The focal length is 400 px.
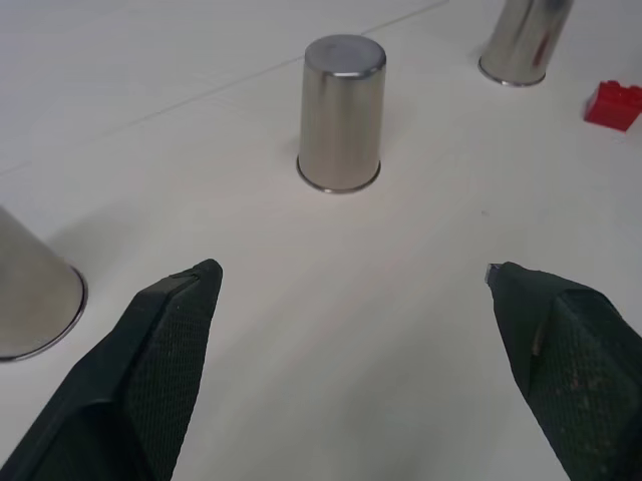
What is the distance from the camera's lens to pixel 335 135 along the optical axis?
24.0cm

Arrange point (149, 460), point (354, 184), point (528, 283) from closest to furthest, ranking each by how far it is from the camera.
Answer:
point (149, 460)
point (528, 283)
point (354, 184)

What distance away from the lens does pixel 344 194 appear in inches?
10.44

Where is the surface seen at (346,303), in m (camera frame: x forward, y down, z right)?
(0.209, 0.032, 0.013)

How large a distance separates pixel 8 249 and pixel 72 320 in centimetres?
5.5

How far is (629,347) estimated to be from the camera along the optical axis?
0.060m

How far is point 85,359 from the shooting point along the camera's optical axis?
0.061 metres

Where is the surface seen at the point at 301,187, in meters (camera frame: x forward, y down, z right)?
(0.269, -0.037, -0.013)

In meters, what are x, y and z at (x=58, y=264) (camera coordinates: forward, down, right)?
(0.207, 0.012, -0.139)

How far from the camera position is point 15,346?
19.5cm

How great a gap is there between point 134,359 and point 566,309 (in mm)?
73

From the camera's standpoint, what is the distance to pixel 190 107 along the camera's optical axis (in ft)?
1.038

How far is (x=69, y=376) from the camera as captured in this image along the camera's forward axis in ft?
0.194

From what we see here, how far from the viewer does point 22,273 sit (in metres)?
0.182

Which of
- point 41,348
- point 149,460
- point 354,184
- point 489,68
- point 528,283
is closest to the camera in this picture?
point 149,460

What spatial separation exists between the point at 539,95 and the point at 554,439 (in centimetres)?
33.7

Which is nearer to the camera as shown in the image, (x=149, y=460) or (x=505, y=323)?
(x=149, y=460)

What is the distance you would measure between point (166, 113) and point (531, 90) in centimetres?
30.5

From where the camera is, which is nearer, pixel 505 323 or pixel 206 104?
pixel 505 323

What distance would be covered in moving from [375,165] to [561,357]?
21.2 centimetres

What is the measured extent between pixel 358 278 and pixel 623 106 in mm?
249

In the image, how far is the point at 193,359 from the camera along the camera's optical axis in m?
0.081

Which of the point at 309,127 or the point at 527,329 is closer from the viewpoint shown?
the point at 527,329
